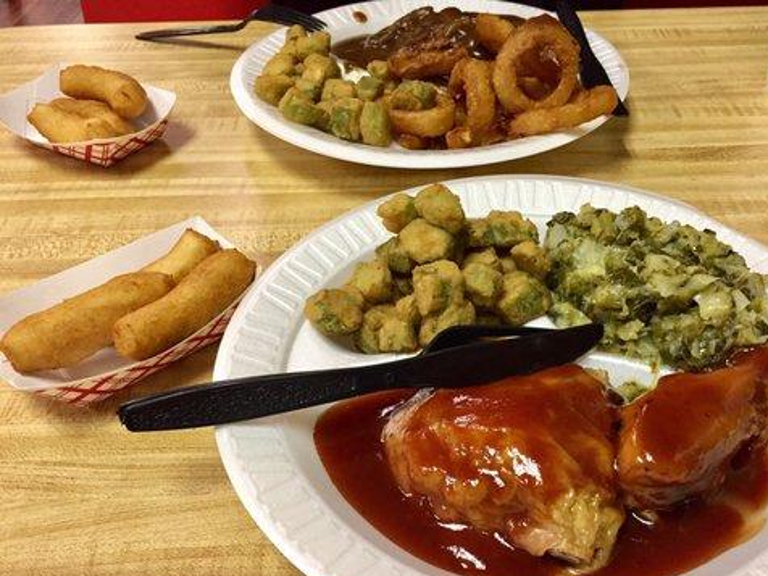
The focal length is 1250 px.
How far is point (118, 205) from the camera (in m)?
0.604
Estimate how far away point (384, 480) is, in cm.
44.2
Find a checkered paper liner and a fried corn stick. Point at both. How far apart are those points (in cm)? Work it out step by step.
Checkered paper liner: pixel (141, 368), depth ≈ 48.0 cm
Fried corn stick: pixel (184, 305), depth ≈ 48.8 cm
Offset across the image ≈ 2.9 cm
Depth offset = 48.8 - 48.0 = 0.8 cm
Straight-line distance = sqrt(offset across the image^2 + depth offset^2) = sqrt(2.9^2 + 0.8^2) = 3.0 cm
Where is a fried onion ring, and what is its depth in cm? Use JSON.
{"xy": [565, 113], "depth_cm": 61.2}
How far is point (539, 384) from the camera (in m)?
0.438
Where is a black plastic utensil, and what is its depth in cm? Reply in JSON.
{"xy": [360, 378], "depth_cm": 44.5}
